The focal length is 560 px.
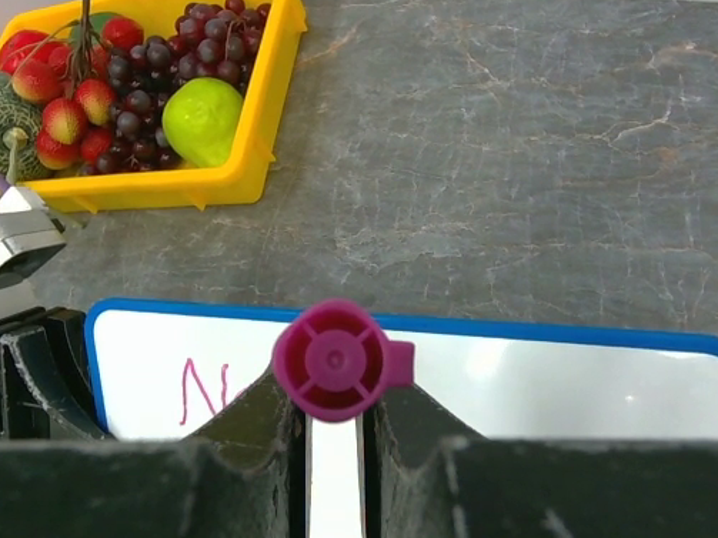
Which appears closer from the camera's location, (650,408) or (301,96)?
(650,408)

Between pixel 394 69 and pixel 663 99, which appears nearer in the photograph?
pixel 663 99

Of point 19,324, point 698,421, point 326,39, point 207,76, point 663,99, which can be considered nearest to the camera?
point 698,421

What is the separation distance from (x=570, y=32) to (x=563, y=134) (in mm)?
98

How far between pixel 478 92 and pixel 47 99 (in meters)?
0.386

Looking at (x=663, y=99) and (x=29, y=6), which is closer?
(x=663, y=99)

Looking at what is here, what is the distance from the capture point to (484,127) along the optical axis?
432mm

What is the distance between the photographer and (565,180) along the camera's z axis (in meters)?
0.391

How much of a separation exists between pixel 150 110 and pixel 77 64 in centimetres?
8.1

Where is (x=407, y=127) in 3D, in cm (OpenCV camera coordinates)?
(3.9, -11.5, 45.5)

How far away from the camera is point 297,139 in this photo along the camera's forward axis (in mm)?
489

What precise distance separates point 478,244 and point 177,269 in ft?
0.826

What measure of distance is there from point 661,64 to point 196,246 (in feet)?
1.267

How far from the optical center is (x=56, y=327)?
30.2 centimetres

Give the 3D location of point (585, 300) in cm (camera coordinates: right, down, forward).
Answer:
(14.2, 2.0, 35.3)

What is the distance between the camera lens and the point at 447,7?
496mm

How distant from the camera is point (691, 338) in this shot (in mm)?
195

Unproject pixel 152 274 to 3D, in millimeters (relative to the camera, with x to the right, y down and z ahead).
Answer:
(-180, 5, 480)

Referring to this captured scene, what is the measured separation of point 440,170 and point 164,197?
0.237 metres

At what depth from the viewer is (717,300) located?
0.329m

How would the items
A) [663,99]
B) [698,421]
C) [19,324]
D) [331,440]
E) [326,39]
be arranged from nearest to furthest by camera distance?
[698,421] < [331,440] < [19,324] < [663,99] < [326,39]

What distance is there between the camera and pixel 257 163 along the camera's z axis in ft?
1.494

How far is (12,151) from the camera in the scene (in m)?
0.485
